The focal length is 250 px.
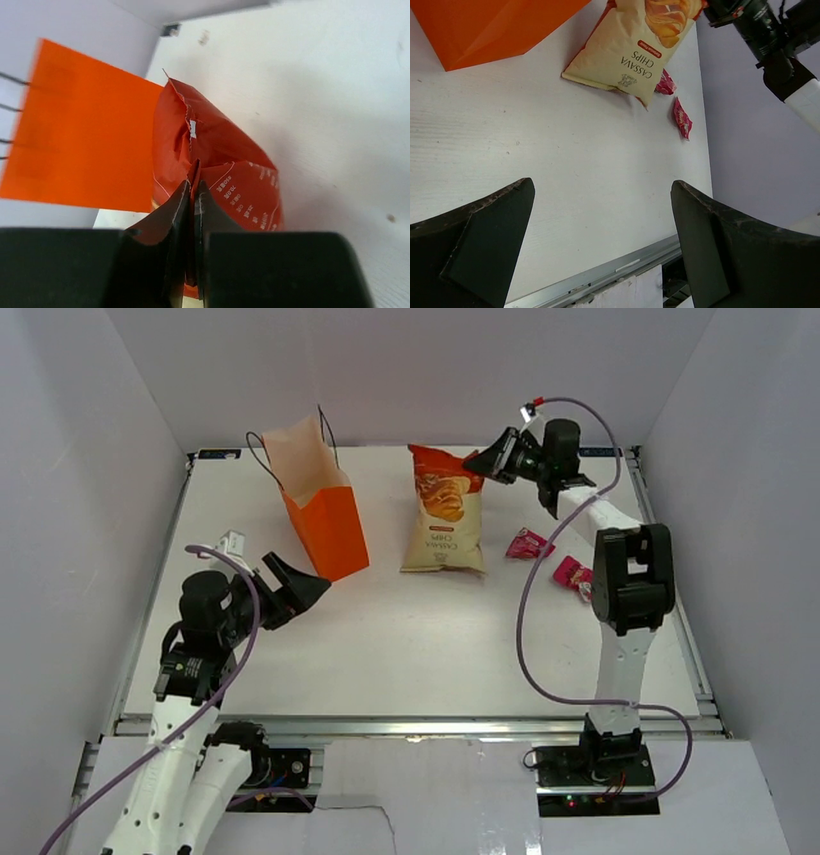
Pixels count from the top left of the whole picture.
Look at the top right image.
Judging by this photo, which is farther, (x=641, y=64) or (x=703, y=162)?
(x=703, y=162)

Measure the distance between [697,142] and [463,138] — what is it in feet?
2.087

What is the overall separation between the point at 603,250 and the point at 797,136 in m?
0.638

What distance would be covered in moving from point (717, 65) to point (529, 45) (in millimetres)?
717

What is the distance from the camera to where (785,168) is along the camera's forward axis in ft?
2.354

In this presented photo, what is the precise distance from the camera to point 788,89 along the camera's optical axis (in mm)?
421

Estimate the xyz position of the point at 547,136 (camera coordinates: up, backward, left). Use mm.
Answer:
(30, -380, 95)

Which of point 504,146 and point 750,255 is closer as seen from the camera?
point 750,255

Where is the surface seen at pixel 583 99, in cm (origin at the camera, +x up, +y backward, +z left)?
(9.9, -44.1, 4.6)

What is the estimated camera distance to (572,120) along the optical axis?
1.370ft

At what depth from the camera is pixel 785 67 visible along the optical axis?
16.54 inches

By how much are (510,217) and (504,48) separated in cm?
25.1

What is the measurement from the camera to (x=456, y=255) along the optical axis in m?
0.077

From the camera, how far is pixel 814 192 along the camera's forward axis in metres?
0.675

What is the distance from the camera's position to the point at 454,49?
258 millimetres

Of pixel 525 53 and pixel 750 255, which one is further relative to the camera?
pixel 525 53

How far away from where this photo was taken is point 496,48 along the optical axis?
0.284m
